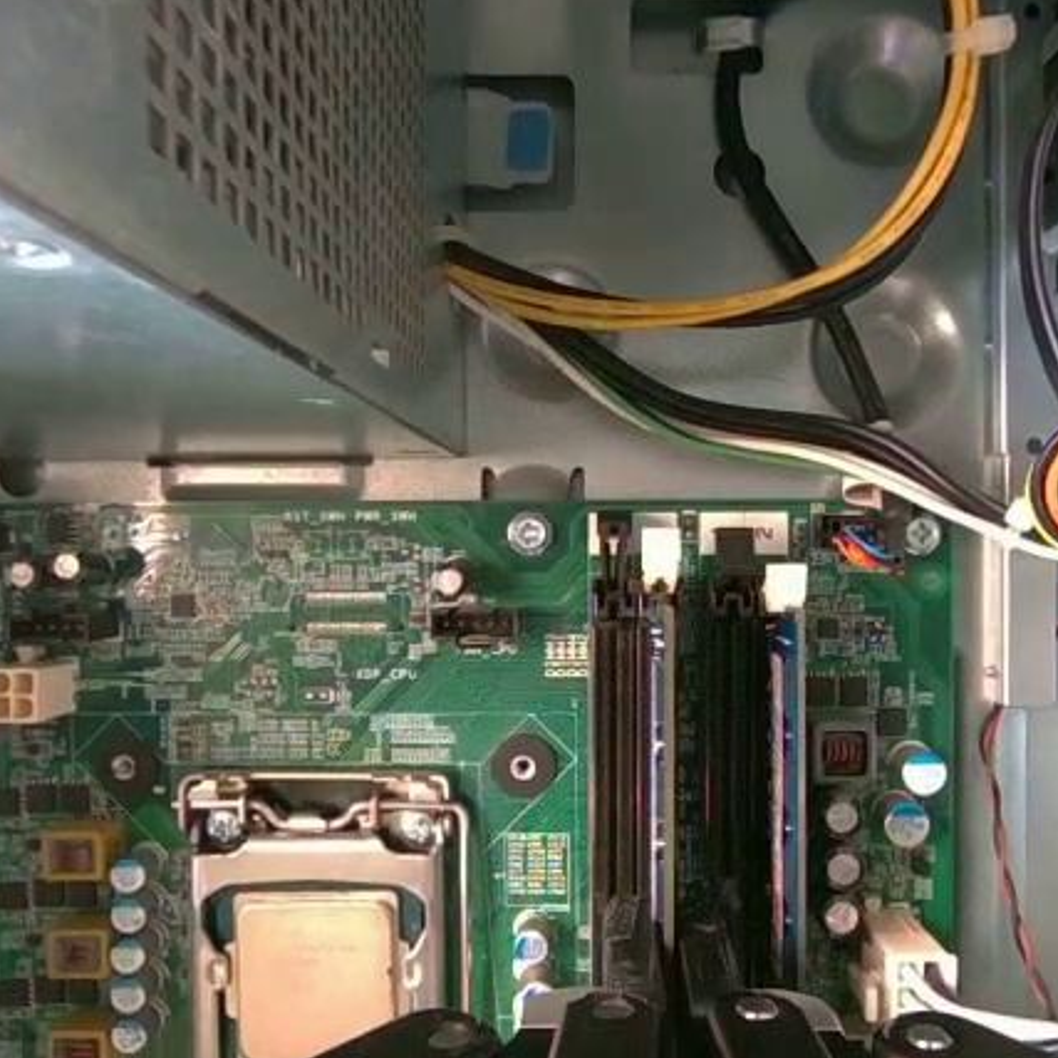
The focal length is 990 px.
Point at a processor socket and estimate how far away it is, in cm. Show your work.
Pixel: (323, 965)
Endpoints: (231, 978), (397, 978)
Size in pixels = 397 − 231 = 166 px
True size ≈ 3.0 cm
Depth = focal length × true size / size in pixels = 990 × 3.0 / 166 = 17.9 cm
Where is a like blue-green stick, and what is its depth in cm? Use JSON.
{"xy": [786, 769], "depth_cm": 16.5}
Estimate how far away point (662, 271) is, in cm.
19.2
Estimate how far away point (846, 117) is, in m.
0.19
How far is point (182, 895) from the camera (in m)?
0.18
